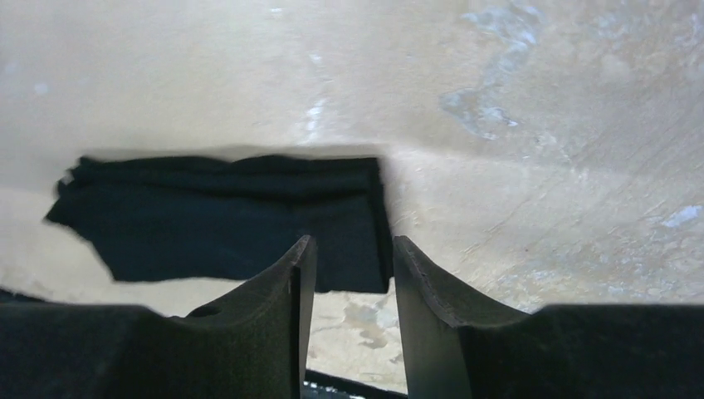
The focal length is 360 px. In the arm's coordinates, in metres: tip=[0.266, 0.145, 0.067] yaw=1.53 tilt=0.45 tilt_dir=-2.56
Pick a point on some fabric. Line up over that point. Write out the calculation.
Fabric: pixel (179, 216)
Where the gripper would land: (385, 179)
Offset right in the picture ≈ -0.132 m
Offset up in the picture ≈ -0.036 m
Picture right, in the arm's axes = (cos(yaw), sin(yaw)) = (cos(1.53), sin(1.53)) = (0.041, 0.999)
Picture up, in the arm's axes = (-sin(yaw), cos(yaw)) = (-0.999, 0.041)
Move = offset right · picture right + offset up · picture up = -0.132 · (0.041, 0.999) + (-0.036) · (-0.999, 0.041) = (0.031, -0.133) m
New position = tip + move = (0.266, 0.145) + (0.031, -0.133) = (0.297, 0.012) m
Length of the move = √(0.031² + (-0.133)²) = 0.137 m
Lined up before the move (within 0.02 m)? 0.137 ≥ 0.02, so no
